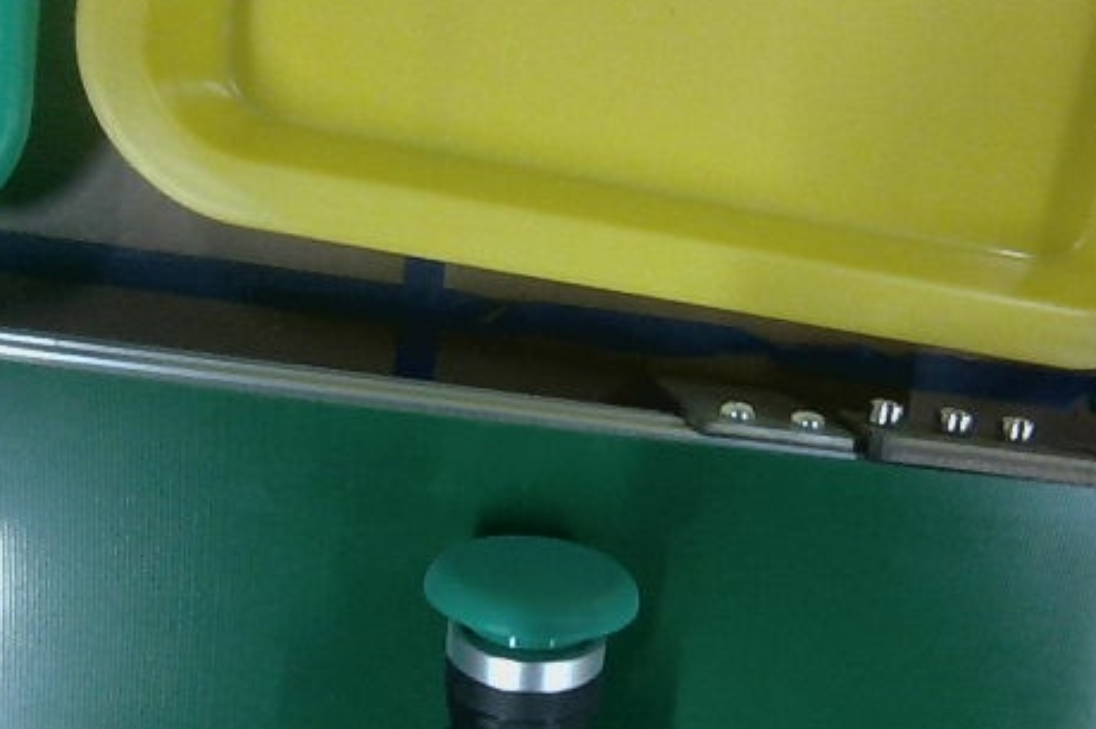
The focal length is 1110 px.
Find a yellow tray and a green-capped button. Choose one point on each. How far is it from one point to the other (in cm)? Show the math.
Yellow tray: at (973, 120), depth ≈ 27.1 cm
Green-capped button: at (527, 592), depth ≈ 20.6 cm
Difference across the image ≈ 15.1 cm
Depth difference = 27.1 - 20.6 = 6.5 cm
Straight-line distance = sqrt(difference across the image^2 + depth difference^2) = sqrt(15.1^2 + 6.5^2) = 16.4 cm
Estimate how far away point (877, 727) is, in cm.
23.5
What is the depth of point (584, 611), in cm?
20.6
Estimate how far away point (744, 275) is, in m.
0.249
